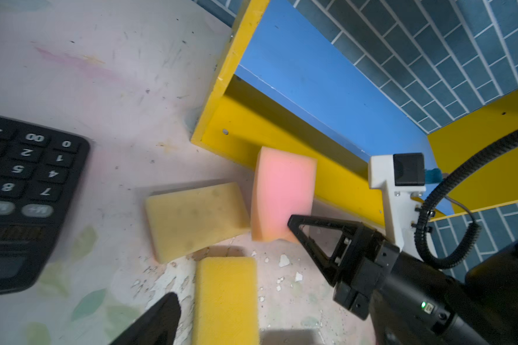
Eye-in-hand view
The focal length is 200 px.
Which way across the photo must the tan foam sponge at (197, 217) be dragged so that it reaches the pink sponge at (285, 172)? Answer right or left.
right
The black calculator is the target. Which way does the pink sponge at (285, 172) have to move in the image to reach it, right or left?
left
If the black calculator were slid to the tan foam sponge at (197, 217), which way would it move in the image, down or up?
down
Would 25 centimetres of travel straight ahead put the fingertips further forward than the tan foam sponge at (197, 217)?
Yes
